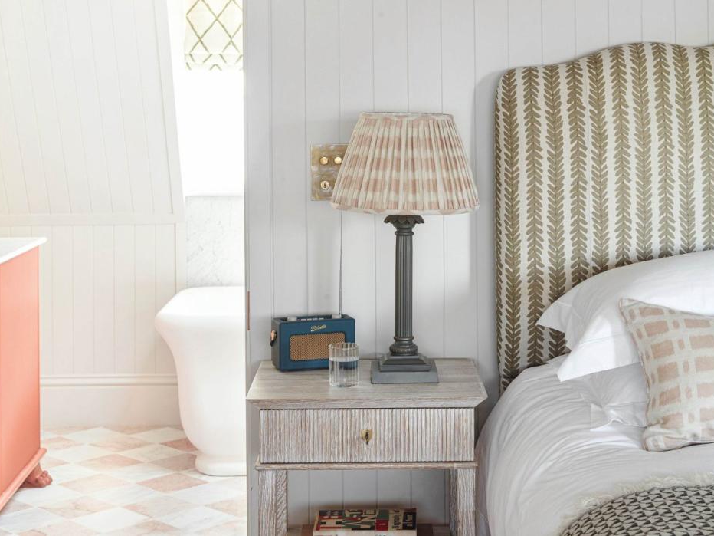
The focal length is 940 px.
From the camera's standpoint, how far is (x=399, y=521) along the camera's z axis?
94.7 inches

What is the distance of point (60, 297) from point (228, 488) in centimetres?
132

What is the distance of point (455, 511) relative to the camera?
2279 mm

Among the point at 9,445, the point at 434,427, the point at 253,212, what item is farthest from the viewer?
the point at 9,445

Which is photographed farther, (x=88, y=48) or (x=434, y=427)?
(x=88, y=48)

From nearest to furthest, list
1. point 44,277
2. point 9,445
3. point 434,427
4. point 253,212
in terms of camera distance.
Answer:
point 434,427, point 253,212, point 9,445, point 44,277

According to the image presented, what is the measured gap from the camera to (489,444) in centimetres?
237

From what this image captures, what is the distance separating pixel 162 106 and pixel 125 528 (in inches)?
67.5

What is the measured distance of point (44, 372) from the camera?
13.8 ft

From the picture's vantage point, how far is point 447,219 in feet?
8.35

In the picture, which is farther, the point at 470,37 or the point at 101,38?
the point at 101,38

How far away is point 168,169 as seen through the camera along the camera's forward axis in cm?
402

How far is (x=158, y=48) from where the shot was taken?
147 inches

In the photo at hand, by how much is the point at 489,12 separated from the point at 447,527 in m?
1.39

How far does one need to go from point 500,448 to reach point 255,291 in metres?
0.78

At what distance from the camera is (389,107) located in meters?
2.51

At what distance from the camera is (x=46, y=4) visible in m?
3.62

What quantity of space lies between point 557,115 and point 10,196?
8.60 ft

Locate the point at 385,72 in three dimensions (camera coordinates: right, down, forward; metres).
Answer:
(0.08, -0.52, 2.51)

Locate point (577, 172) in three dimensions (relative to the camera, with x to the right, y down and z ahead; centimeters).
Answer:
(56, -25, 242)

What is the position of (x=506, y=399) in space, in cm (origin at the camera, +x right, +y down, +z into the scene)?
(38, 33, 240)

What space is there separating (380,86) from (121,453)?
2080 millimetres

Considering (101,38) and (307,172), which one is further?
(101,38)
